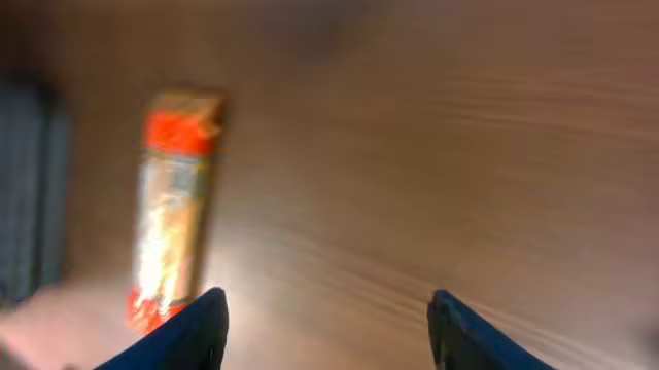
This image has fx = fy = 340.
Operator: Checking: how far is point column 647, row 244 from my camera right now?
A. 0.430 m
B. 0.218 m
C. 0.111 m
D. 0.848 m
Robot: B
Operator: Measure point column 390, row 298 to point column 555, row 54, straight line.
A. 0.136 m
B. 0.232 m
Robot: B
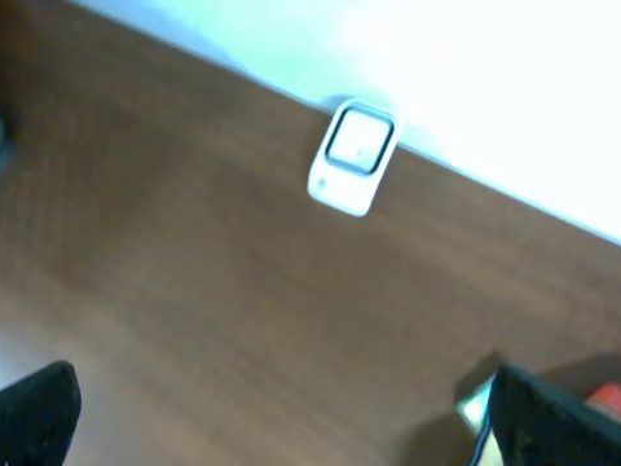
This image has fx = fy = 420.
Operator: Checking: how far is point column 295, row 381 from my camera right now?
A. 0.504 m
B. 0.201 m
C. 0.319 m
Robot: A
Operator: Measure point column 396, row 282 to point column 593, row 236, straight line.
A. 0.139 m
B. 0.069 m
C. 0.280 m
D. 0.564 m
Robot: C
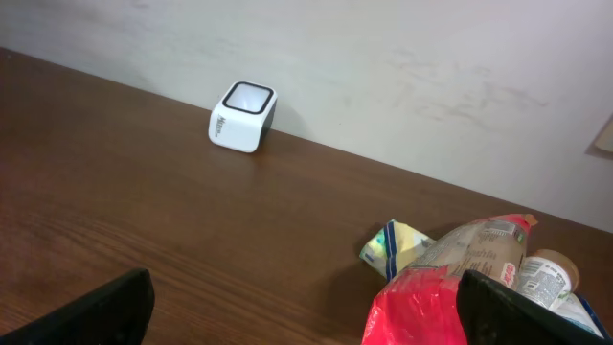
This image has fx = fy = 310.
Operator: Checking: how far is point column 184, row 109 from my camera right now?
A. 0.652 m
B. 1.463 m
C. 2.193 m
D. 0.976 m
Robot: A
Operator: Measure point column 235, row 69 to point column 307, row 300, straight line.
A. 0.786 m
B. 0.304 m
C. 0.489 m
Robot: C
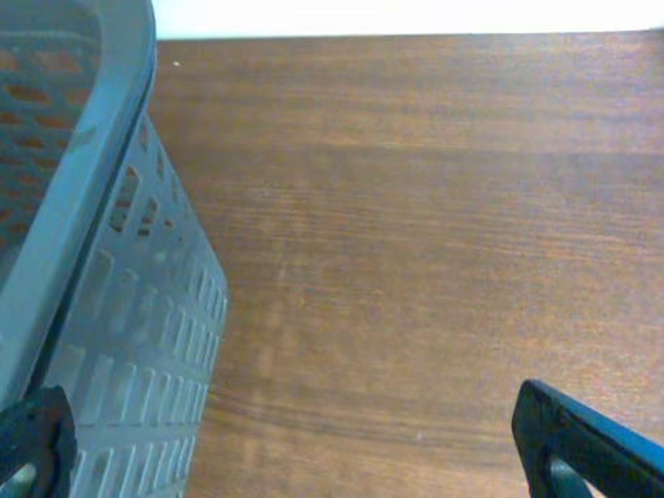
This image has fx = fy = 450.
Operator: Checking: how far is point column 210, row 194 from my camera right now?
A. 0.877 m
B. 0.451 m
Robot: B
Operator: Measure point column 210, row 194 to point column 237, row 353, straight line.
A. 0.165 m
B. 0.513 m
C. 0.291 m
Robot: A
